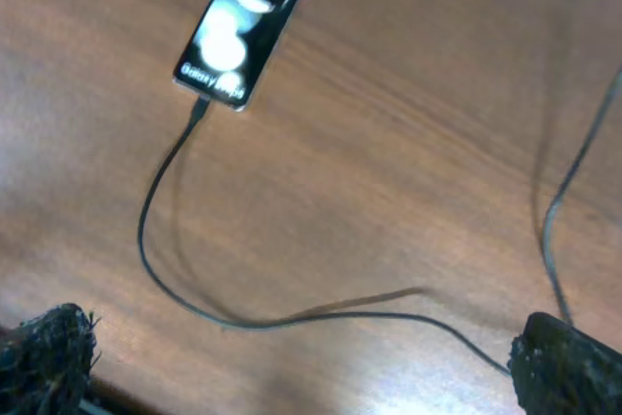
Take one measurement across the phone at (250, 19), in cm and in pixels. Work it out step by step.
True span ≈ 6.8 cm
Opposite edges: (212, 1), (279, 34)
Apparent span = √((279 − 212)² + (34 − 1)²) = 75 px
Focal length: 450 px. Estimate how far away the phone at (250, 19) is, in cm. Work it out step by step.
Depth = focal length × true span ÷ apparent span = 450 × 6.8 ÷ 75 = 40.8 cm
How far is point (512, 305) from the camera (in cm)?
39.4
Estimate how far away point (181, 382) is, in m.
0.37
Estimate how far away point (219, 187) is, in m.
0.39
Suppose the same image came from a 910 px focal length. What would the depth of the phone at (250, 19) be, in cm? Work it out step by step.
Depth = focal length × true span ÷ apparent span = 910 × 6.8 ÷ 75 = 82.5 cm
